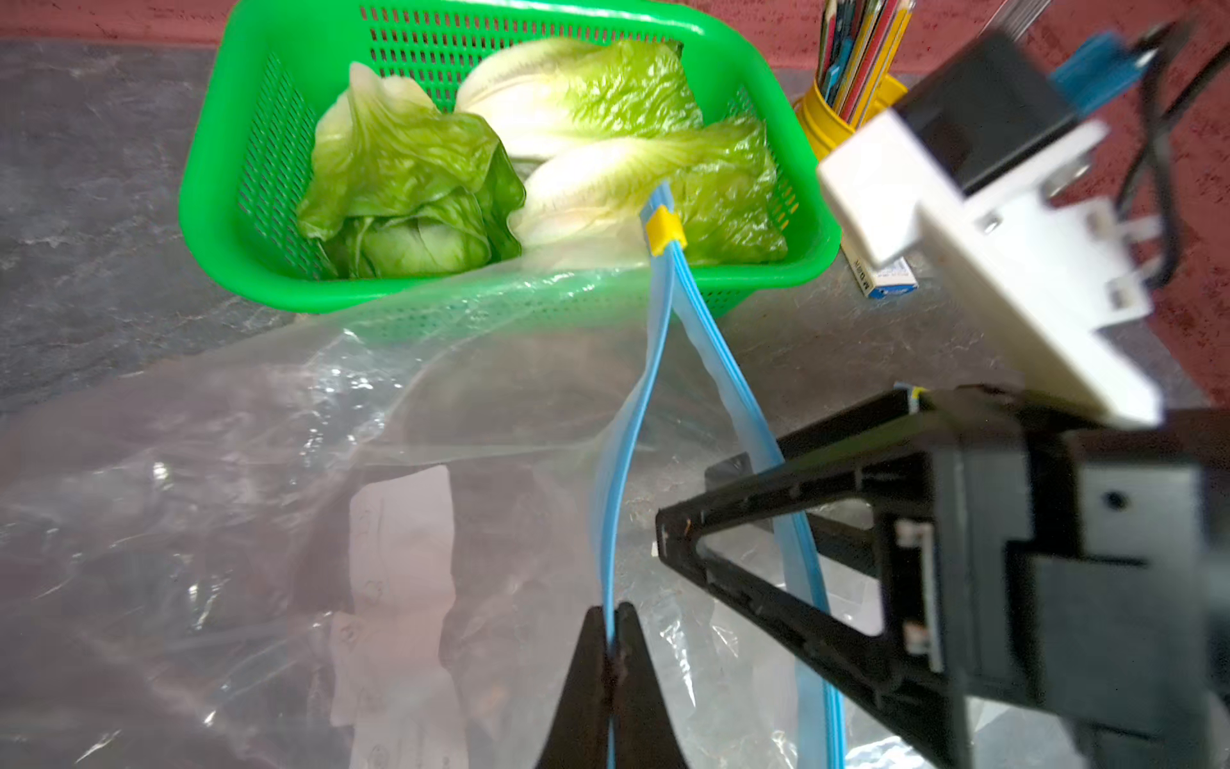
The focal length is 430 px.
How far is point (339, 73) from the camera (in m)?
0.324
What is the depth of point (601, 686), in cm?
7.1
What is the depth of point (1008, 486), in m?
0.076
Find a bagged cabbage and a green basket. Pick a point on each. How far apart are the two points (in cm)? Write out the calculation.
Bagged cabbage: pixel (416, 190), depth ≈ 22.2 cm
Green basket: pixel (292, 43), depth ≈ 29.1 cm
Offset in the image plane ≈ 16.8 cm
Depth offset = 29.1 − 22.2 = 6.9 cm
Total distance = √(offset in the image plane² + depth offset²) = √(16.8² + 6.9²) = 18.2 cm
